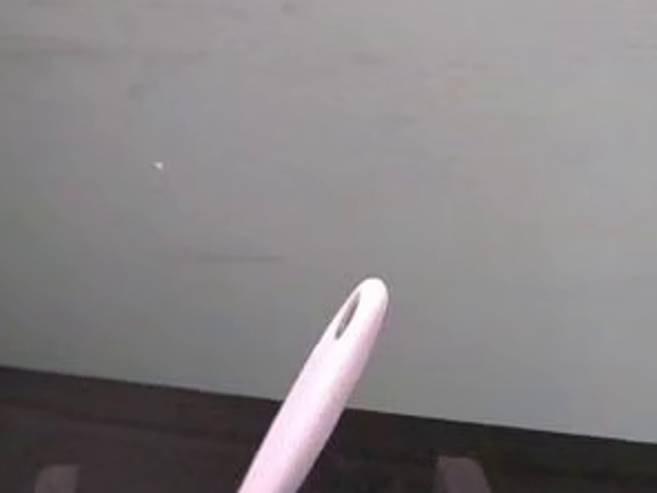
Measured from the camera, the closer of pixel 152,414 and pixel 54,227 is pixel 152,414.
In this image, the depth of pixel 618,423 is roughly 0.813m.
Judging by eye, pixel 489,7 is 0.695m from the camera.
